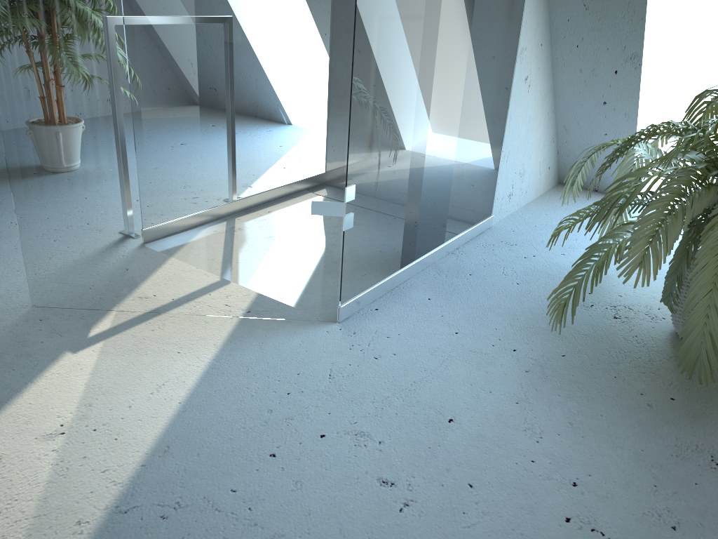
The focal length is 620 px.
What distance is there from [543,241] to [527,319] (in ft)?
2.63

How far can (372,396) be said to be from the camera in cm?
171

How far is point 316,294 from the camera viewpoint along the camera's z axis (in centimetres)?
202

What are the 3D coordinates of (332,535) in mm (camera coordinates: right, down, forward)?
(-54, 543, 1272)

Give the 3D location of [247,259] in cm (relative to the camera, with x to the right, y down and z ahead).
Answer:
(-35, -3, 197)

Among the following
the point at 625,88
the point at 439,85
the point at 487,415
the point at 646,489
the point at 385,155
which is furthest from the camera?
the point at 625,88

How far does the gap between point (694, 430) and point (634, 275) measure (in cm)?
103

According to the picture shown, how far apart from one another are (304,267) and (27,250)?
0.87 metres

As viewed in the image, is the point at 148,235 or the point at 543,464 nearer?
the point at 543,464

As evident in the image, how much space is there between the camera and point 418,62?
79.2 inches

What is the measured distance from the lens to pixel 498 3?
2.37 metres

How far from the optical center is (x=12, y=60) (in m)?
1.72

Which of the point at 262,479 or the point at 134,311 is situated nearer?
the point at 262,479

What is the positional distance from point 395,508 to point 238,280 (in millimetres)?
936

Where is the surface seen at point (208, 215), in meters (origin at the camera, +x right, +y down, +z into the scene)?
(-0.46, -0.17, 1.91)

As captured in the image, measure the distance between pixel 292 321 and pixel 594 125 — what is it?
2.09m

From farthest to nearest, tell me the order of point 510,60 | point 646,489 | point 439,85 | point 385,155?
1. point 510,60
2. point 439,85
3. point 385,155
4. point 646,489

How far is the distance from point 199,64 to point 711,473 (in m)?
1.69

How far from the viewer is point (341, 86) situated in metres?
1.75

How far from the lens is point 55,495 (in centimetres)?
132

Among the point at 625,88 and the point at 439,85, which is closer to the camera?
the point at 439,85

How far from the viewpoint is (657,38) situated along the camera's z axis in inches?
114

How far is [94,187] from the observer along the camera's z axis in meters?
1.87
